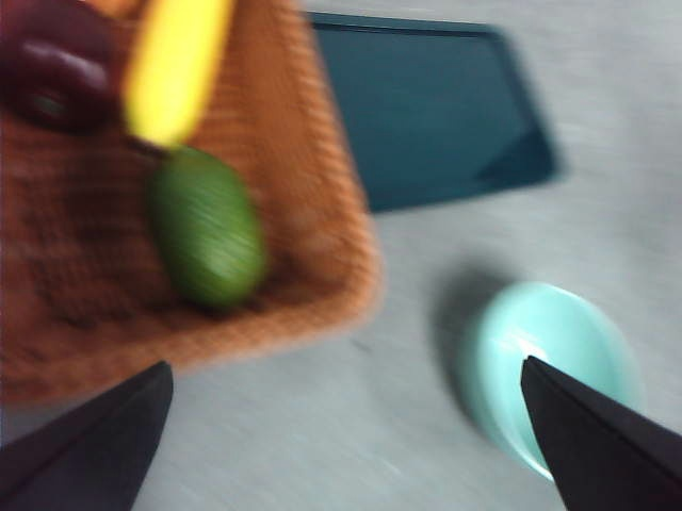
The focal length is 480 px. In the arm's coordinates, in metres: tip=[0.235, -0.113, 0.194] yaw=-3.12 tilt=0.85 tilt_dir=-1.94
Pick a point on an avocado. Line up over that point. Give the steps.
Avocado: at (206, 228)
Spot straight below the gripper: (226, 424)
Error right in the image ≈ -0.029 m
Error up in the image ≈ 0.087 m
Image right, in the arm's axes = (cos(yaw), sin(yaw)) = (cos(-3.12), sin(-3.12)) = (-1.000, -0.022)
Image up, in the arm's axes = (-sin(yaw), cos(yaw)) = (0.022, -1.000)
Move = error right × image right + error up × image up = -0.029 × (-1.000, -0.022) + 0.087 × (0.022, -1.000) = (0.031, -0.086) m
Target = tip + move = (0.235, -0.113) + (0.031, -0.086) = (0.266, -0.199) m
Distance to move = √(0.031² + (-0.086)²) = 0.091 m
Lined up already (within 0.02 m)? 0.091 ≥ 0.02, so no
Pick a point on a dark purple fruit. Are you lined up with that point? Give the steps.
Dark purple fruit: at (55, 67)
Spot straight below the gripper: (226, 424)
Error right in the image ≈ -0.107 m
Error up in the image ≈ 0.150 m
Image right, in the arm's axes = (cos(yaw), sin(yaw)) = (cos(-3.12), sin(-3.12)) = (-1.000, -0.022)
Image up, in the arm's axes = (-sin(yaw), cos(yaw)) = (0.022, -1.000)
Move = error right × image right + error up × image up = -0.107 × (-1.000, -0.022) + 0.150 × (0.022, -1.000) = (0.110, -0.148) m
Target = tip + move = (0.235, -0.113) + (0.110, -0.148) = (0.345, -0.261) m
Distance to move = √(0.110² + (-0.148)²) = 0.184 m
Lined up (within 0.02 m)? 0.184 ≥ 0.02, so no
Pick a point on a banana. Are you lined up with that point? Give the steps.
Banana: at (173, 67)
Spot straight below the gripper: (226, 424)
Error right in the image ≈ -0.057 m
Error up in the image ≈ 0.182 m
Image right, in the arm's axes = (cos(yaw), sin(yaw)) = (cos(-3.12), sin(-3.12)) = (-1.000, -0.022)
Image up, in the arm's axes = (-sin(yaw), cos(yaw)) = (0.022, -1.000)
Move = error right × image right + error up × image up = -0.057 × (-1.000, -0.022) + 0.182 × (0.022, -1.000) = (0.061, -0.181) m
Target = tip + move = (0.235, -0.113) + (0.061, -0.181) = (0.296, -0.294) m
Distance to move = √(0.061² + (-0.181)²) = 0.191 m
Lined up (within 0.02 m)? 0.191 ≥ 0.02, so no
